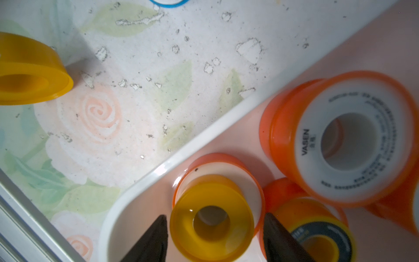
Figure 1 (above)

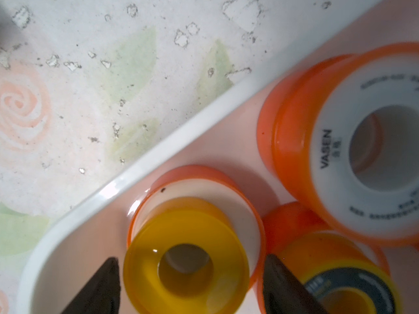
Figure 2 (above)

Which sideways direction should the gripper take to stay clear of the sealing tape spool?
left

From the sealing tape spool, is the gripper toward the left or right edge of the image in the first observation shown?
left

